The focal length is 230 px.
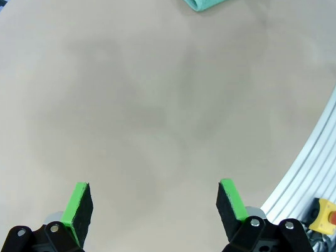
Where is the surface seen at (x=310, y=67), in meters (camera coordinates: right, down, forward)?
(0.254, -0.102, 0.340)

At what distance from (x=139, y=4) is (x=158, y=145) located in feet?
0.74

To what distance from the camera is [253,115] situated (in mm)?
334

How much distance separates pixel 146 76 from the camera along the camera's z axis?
0.33 metres

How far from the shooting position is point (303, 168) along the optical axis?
0.47m

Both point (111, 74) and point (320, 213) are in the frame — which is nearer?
point (111, 74)

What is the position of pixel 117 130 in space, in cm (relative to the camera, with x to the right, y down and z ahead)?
(-7.2, 0.7, 32.6)

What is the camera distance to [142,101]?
327mm

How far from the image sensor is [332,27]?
344 millimetres

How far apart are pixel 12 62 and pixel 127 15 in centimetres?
21.6

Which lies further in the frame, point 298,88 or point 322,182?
point 322,182

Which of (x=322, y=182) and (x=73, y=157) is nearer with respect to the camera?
(x=73, y=157)

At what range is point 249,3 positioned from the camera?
336 mm

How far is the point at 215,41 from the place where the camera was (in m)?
0.33

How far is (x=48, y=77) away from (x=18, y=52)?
8.4 cm

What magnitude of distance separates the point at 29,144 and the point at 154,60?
0.789 ft

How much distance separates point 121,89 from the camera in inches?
12.84

